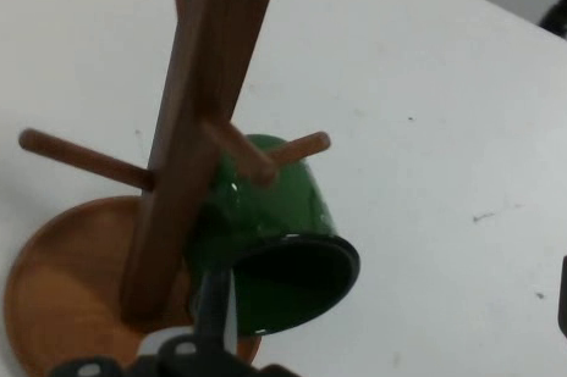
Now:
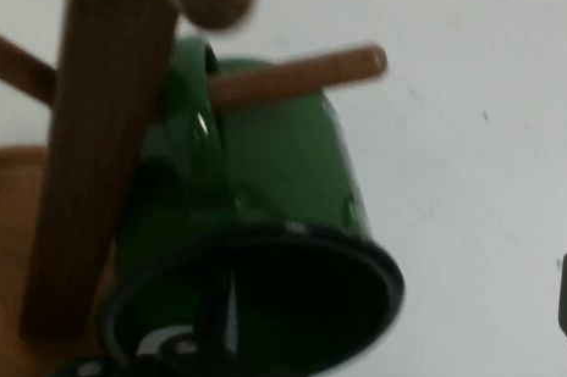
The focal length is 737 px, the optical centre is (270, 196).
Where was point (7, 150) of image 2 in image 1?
[88, 203]
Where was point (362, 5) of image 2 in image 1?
[310, 46]
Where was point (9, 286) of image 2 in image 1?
[108, 292]
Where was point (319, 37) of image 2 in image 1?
[282, 78]
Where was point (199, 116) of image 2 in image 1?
[233, 184]
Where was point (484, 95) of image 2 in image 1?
[410, 103]
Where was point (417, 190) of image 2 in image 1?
[368, 185]
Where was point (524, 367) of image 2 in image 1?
[456, 299]
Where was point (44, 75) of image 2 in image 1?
[148, 174]
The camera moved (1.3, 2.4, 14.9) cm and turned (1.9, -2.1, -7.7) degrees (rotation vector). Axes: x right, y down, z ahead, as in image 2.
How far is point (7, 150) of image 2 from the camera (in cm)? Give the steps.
In image 1: (88, 203)
Lens distortion: small
With the camera's turn undone = (88, 203) rotated by (-1.9, 2.1, 7.7) degrees = (115, 205)
Parallax in x = 115 - 7 = 108 px
Pixels from centre = 115 - 270 = -155 px
Depth = (focal length × move right - pixels from centre × move ahead) / parallax = (737 × 1.3 - (-155) × 14.9) / 108 = (958.1 - (-2309.5)) / 108 = 3267.6 / 108 = 30.3 cm
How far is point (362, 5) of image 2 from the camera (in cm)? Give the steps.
In image 1: (310, 46)
Lens distortion: small
With the camera's turn undone = (310, 46) rotated by (-1.9, 2.1, 7.7) degrees = (355, 79)
Parallax in y = 79 - 5 = 74 px
Pixels from centre = 79 - 196 = -117 px
Depth = (focal length × move down - pixels from centre × move ahead) / parallax = (737 × 2.4 - (-117) × 14.9) / 74 = (1768.8 - (-1743.3)) / 74 = 3512.1 / 74 = 47.5 cm
